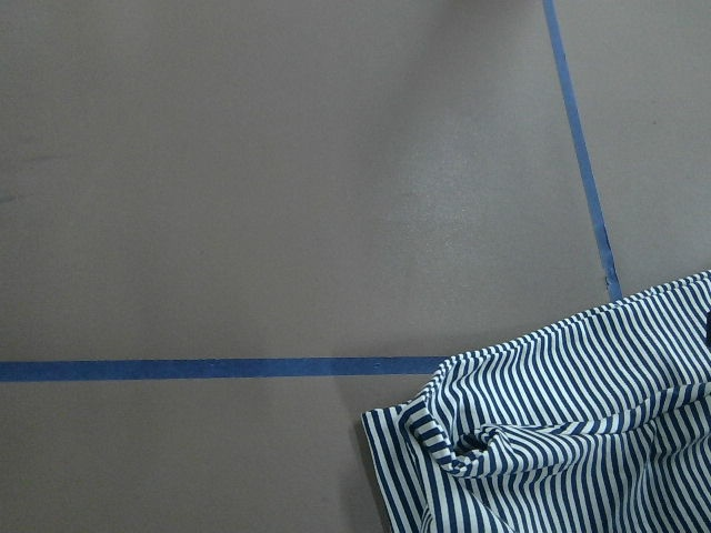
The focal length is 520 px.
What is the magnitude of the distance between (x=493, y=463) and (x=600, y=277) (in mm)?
153

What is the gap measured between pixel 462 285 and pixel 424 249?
1.28 inches

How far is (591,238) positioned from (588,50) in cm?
16.9

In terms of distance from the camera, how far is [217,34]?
34.7 centimetres

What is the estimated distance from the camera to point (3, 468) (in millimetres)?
239

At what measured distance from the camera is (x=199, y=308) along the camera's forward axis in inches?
11.11

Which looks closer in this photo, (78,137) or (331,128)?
(78,137)

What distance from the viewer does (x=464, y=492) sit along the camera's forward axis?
0.262m

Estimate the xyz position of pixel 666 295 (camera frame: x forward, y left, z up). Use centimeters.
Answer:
(34.2, -20.5, -1.8)

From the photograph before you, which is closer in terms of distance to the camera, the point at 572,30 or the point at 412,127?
the point at 412,127

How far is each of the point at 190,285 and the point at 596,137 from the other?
30.9cm

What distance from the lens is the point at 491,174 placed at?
1.162 ft

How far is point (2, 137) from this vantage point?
0.293m

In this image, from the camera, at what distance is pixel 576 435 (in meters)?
0.287

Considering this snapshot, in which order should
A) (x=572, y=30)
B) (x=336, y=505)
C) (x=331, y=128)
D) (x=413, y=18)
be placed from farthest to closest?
(x=572, y=30)
(x=413, y=18)
(x=331, y=128)
(x=336, y=505)

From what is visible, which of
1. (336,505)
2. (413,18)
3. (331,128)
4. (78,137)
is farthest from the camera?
(413,18)

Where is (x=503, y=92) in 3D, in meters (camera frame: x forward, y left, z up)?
(0.381, -0.109, 0.130)

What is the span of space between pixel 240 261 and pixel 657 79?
37.0 cm

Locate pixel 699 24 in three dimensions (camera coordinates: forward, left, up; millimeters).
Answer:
(458, -307, 219)

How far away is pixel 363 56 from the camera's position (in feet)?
1.198

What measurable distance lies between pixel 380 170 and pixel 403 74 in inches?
3.22

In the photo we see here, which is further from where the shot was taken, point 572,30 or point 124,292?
point 572,30

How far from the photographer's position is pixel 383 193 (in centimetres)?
33.1
